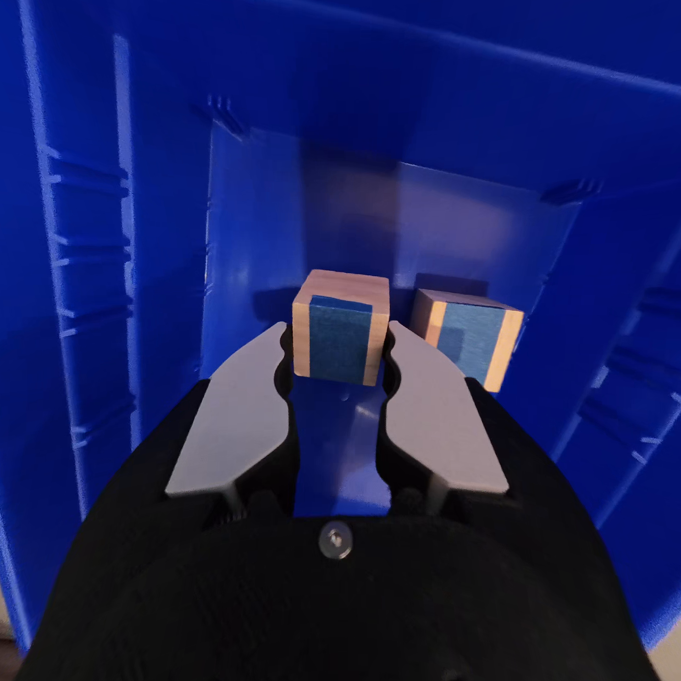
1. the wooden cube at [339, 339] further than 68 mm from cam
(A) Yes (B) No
(A)
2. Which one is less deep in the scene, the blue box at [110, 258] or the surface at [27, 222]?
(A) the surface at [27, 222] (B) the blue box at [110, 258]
(A)
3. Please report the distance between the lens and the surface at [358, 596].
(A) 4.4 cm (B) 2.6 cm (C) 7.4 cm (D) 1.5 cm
(A)
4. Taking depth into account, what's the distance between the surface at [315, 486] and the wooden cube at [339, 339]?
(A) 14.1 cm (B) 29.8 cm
(A)
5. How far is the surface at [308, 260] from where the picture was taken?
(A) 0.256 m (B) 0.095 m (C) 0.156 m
(C)
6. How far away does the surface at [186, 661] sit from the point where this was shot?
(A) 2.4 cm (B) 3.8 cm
(B)
